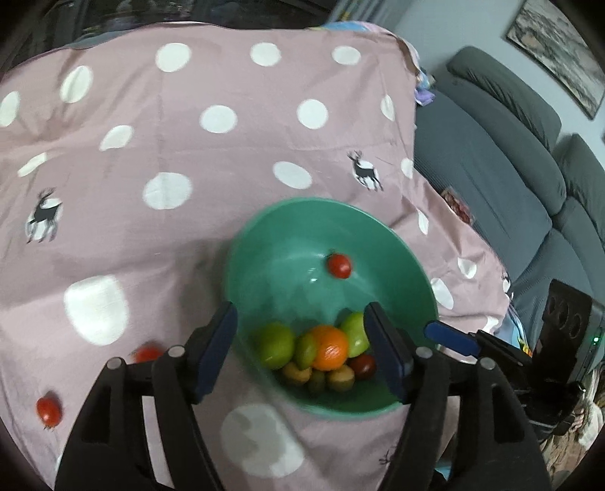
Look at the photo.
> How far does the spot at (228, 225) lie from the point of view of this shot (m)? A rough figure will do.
0.27m.
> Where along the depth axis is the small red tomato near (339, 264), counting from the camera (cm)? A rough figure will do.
26cm.
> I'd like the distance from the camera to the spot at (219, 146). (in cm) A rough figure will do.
35cm.
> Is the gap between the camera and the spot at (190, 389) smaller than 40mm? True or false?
False.
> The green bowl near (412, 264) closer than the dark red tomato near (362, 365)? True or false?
False.
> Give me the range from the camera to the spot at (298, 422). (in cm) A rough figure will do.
16cm.
